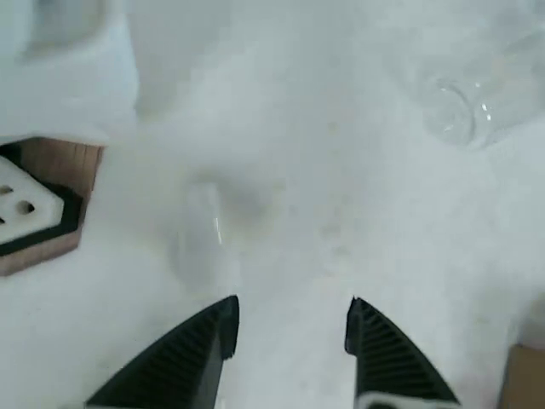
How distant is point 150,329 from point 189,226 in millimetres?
45

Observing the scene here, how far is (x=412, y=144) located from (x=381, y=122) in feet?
0.05

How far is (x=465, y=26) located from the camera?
0.15m

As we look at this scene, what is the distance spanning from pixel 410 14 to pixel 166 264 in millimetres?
135

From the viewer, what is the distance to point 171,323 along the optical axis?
0.514ft

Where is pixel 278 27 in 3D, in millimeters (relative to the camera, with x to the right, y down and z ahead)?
(-1, -65, 141)

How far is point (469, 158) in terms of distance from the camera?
16.3 cm

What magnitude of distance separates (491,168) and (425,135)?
3.5 centimetres

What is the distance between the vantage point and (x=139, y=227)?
0.486ft

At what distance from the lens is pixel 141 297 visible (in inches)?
6.02

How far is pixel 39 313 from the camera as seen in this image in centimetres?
14.6

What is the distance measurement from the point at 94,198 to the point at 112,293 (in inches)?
1.49

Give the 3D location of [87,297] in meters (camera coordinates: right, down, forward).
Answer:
(-0.075, 0.036, 0.149)

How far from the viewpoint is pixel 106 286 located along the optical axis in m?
0.15

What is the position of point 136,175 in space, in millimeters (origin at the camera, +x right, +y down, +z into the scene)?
(-54, -11, 144)

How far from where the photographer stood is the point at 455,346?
7.14 inches

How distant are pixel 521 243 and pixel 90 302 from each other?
0.19 meters

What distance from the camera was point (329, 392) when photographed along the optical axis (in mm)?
173
